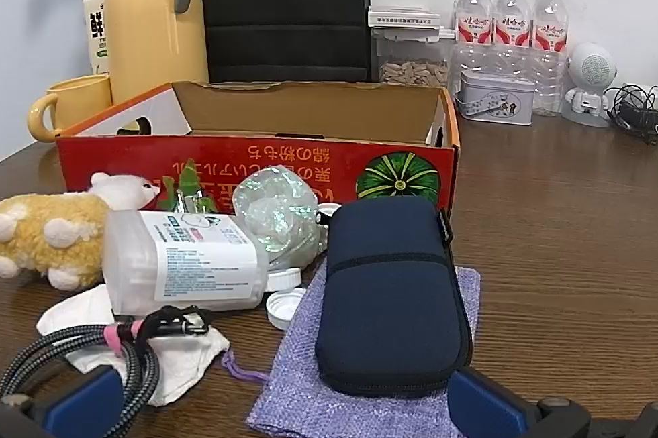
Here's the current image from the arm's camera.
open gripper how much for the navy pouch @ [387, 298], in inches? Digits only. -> 2.8
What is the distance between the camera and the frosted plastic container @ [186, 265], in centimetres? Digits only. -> 25.1
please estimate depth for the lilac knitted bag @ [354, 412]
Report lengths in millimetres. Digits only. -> 209
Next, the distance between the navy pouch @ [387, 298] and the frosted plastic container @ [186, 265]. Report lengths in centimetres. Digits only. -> 10.2
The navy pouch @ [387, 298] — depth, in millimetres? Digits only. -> 239
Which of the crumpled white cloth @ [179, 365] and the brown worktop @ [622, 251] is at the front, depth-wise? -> crumpled white cloth
